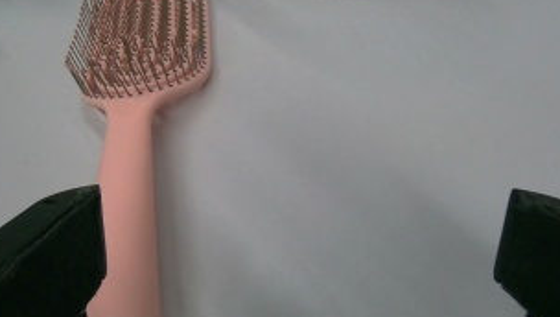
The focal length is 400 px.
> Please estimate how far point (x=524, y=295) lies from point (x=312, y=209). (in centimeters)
9.3
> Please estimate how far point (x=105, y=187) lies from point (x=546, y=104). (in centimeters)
19.9
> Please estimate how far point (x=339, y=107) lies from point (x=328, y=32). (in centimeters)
5.8
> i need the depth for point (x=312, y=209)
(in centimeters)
16.9
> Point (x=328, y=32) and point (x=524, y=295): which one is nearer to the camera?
point (x=524, y=295)
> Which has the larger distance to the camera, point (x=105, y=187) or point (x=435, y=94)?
point (x=435, y=94)
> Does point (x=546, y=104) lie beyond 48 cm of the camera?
No.
